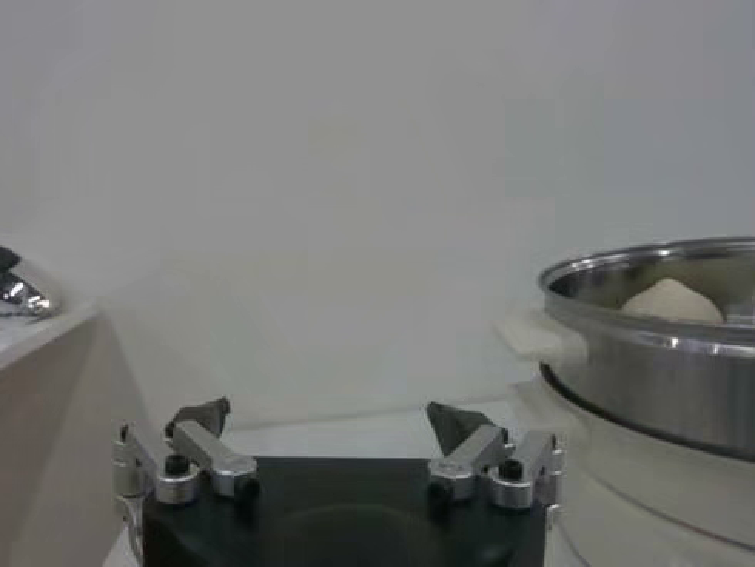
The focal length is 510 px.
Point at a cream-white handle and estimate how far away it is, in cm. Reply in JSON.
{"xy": [543, 341], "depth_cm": 35.4}
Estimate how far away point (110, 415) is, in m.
0.734
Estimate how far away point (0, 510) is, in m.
0.777
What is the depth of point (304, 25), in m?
0.622
